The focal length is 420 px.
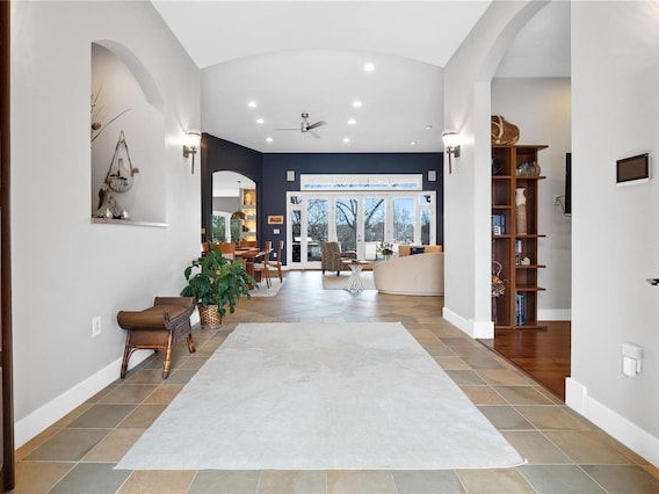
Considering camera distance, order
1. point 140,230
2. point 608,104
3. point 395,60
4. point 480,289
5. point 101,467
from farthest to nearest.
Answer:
point 395,60
point 480,289
point 140,230
point 608,104
point 101,467

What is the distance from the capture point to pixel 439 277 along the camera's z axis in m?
6.80

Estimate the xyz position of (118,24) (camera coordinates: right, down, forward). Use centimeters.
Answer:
(-150, -158, 298)

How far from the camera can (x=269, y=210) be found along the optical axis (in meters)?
11.7

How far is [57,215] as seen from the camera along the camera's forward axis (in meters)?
2.26

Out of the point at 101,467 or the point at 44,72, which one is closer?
the point at 101,467

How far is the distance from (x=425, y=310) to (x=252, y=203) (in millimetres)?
10880

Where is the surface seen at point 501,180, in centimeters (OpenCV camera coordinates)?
(184, -71, 446)

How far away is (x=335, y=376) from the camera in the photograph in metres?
2.89

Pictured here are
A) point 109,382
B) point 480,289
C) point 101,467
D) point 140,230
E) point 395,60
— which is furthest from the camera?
point 395,60

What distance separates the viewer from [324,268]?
10195 millimetres

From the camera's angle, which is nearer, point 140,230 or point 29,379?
point 29,379

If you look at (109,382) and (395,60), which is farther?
(395,60)

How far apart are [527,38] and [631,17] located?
2.55m

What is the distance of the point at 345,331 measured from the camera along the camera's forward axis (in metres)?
4.29

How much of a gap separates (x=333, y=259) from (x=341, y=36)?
6.21 metres

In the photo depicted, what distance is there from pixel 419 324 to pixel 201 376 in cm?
257

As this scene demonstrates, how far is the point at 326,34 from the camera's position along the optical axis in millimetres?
4230

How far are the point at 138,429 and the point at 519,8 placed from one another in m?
3.84

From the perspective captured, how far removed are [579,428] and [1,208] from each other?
2.76m

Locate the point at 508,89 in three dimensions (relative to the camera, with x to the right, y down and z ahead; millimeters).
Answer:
(2130, -1867, 4968)

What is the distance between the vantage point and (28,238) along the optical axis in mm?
2036

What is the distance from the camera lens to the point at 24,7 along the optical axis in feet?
6.63
